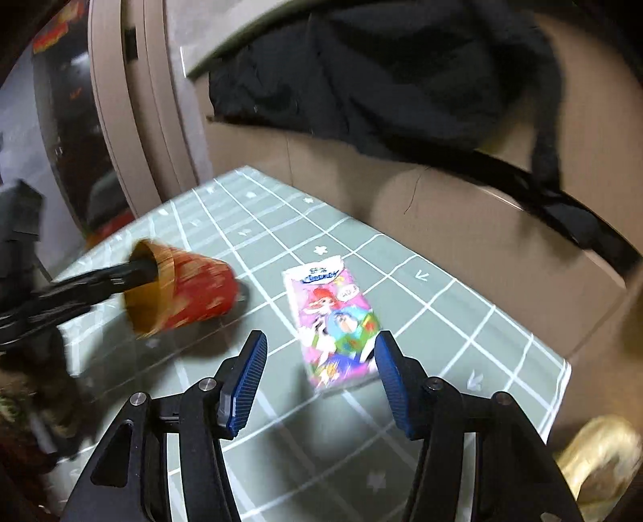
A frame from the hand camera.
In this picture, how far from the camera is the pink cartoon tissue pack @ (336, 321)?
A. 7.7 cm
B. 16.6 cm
B
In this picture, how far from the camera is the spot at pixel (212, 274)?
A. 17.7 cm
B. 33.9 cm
A
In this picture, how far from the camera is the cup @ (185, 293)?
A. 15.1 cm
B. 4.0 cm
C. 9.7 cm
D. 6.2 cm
A
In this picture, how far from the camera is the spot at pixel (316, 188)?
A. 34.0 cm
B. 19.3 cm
A
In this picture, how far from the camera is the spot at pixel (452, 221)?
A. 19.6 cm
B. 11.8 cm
A
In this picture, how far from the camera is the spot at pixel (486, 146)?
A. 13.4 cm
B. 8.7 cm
A
